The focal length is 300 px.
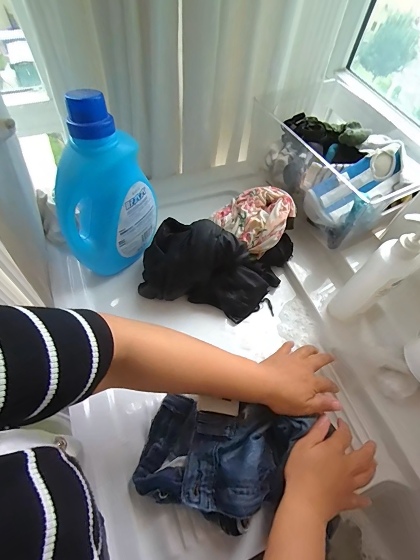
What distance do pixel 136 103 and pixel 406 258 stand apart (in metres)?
0.525

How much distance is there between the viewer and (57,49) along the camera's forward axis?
47.8 cm

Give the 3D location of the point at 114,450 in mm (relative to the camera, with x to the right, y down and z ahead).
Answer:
(-134, 239, 427)

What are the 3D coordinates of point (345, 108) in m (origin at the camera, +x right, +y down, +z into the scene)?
(0.335, -0.425, 0.754)

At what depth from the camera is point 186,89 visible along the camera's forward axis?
0.606m

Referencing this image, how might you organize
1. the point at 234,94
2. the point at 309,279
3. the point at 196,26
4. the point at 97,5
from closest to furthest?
the point at 97,5, the point at 196,26, the point at 234,94, the point at 309,279

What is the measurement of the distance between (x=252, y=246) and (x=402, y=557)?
57.5 centimetres

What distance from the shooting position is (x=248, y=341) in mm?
542

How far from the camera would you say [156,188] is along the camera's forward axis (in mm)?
707

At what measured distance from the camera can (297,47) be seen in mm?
612

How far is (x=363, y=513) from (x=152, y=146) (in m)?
0.829

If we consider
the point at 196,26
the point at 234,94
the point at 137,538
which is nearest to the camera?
the point at 137,538

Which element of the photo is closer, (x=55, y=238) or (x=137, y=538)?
(x=137, y=538)

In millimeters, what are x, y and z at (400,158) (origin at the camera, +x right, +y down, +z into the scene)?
(356, -228, 569)

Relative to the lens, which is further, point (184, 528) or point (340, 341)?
point (340, 341)

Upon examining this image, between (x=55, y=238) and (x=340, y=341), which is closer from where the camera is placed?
(x=340, y=341)

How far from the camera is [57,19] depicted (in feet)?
1.401

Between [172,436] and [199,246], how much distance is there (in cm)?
28.4

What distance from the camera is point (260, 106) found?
63.6cm

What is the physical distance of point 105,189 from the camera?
447mm

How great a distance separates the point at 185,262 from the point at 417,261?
33.3cm

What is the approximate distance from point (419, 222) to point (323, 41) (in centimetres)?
47.2

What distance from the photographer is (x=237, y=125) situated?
71.2 cm
